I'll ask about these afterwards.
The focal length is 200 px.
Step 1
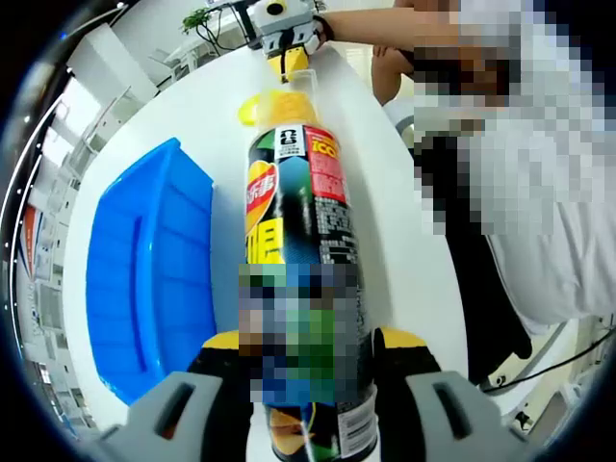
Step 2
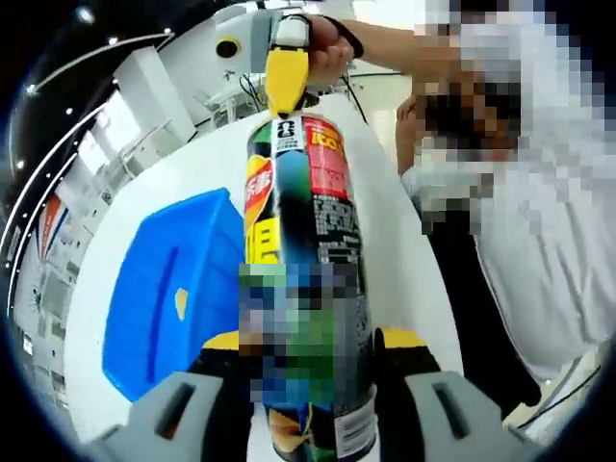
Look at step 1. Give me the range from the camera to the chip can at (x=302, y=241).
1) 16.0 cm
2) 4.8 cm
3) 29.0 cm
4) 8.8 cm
4
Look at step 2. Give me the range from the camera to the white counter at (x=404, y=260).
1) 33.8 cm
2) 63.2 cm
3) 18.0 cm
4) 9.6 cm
3
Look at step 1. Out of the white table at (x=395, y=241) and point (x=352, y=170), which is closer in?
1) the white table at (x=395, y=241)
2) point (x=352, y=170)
1
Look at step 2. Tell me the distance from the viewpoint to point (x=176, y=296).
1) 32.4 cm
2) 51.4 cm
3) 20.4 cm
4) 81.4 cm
3
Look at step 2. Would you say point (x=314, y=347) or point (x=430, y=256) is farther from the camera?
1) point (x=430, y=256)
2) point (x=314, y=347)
1
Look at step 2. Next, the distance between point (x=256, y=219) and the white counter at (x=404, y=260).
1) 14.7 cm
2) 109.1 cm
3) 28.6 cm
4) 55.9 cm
1
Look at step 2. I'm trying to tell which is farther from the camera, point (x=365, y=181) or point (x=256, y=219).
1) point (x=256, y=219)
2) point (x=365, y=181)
2
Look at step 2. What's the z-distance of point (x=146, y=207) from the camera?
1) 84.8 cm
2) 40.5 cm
2
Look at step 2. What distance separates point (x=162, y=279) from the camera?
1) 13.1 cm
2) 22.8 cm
2
